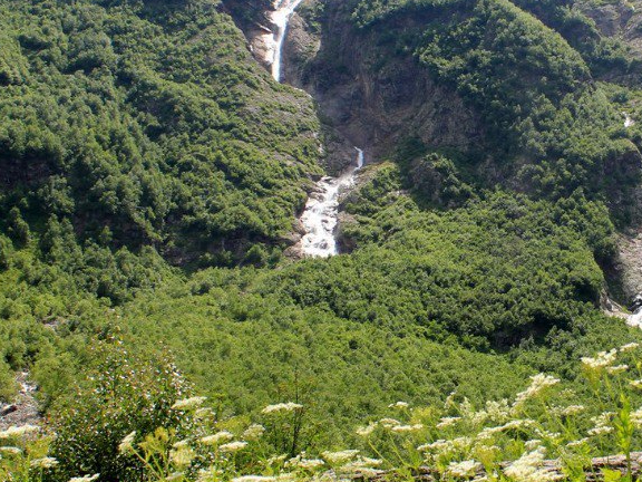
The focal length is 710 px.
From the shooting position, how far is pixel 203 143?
65.7 metres

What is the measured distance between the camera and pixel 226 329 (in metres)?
40.0

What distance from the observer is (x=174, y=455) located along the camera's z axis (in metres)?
3.86

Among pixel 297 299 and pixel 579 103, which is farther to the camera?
pixel 579 103

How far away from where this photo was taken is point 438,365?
37217mm

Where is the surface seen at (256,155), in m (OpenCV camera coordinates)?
(-5.26, -7.59, 64.59)

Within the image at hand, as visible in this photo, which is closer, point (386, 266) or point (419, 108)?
point (386, 266)

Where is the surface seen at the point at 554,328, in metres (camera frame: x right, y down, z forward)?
(14.92, 5.66, 44.20)

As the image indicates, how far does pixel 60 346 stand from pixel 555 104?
154ft

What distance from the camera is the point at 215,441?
493 centimetres

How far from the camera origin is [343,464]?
506 cm

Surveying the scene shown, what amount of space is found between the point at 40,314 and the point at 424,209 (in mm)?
29567

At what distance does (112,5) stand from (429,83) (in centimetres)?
3556

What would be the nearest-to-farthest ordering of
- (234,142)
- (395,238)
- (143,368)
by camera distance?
(143,368) < (395,238) < (234,142)

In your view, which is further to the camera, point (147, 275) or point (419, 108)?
point (419, 108)

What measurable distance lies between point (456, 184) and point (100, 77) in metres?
34.2

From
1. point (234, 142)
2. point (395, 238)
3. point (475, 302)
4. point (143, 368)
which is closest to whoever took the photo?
point (143, 368)

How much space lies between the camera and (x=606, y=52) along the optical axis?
72.4 meters

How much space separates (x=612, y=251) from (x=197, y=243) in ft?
103

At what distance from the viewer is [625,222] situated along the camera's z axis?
54.6m

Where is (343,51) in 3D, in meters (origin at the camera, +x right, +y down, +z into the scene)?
(2.66, -21.00, 78.87)

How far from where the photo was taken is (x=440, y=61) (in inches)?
2787

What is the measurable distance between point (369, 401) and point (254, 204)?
32.0 meters
